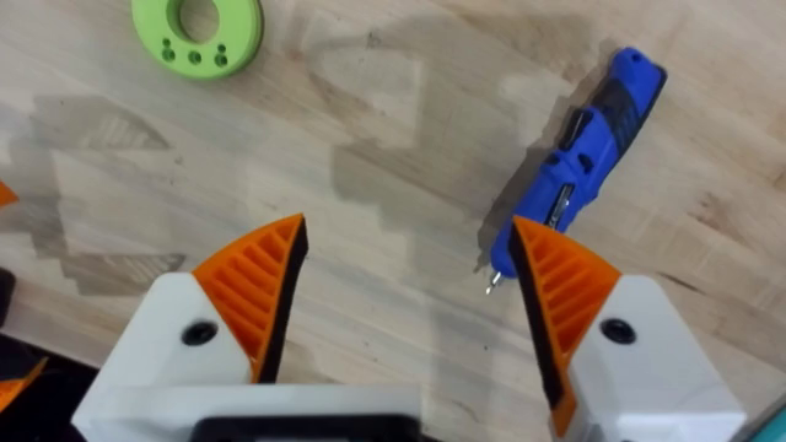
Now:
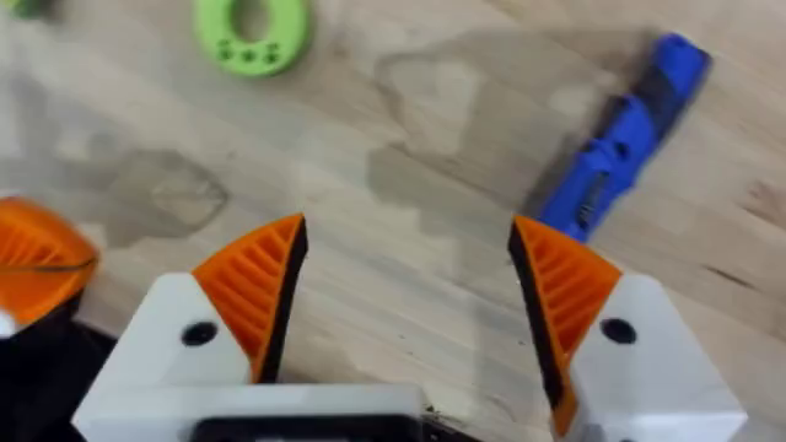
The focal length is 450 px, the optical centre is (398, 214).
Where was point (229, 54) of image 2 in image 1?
[173, 55]
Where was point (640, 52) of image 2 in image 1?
[603, 62]
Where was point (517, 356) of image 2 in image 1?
[479, 360]
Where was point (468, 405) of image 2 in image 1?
[432, 408]
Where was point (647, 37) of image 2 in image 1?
[610, 48]
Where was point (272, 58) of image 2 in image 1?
[221, 60]
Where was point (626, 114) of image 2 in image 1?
[588, 126]
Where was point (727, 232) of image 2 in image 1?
[679, 239]
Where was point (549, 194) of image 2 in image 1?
[512, 203]
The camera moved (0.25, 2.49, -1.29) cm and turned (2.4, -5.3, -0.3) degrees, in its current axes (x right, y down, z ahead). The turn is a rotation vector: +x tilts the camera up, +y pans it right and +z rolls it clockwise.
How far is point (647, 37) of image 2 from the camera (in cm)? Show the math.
In image 1: (610, 48)
Lens distortion: small
Corrected for the turn = (610, 48) rotated by (-2.4, 5.3, 0.3) degrees = (661, 63)
Disparity in y = 63 - 37 = 26 px
Pixels from centre = 63 - 214 = -151 px
Depth = (focal length * move down - pixels from centre * move ahead) / disparity = (450 * 2.49 - (-151) * (-1.29)) / 26 = (1120.5 - 194.79) / 26 = 925.71 / 26 = 35.6 cm
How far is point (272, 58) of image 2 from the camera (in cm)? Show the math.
In image 1: (221, 60)
Lens distortion: small
Corrected for the turn = (221, 60) rotated by (-2.4, 5.3, 0.3) degrees = (270, 84)
Disparity in y = 84 - 58 = 26 px
Pixels from centre = 84 - 214 = -130 px
Depth = (focal length * move down - pixels from centre * move ahead) / disparity = (450 * 2.49 - (-130) * (-1.29)) / 26 = (1120.5 - 167.7) / 26 = 952.8 / 26 = 36.6 cm
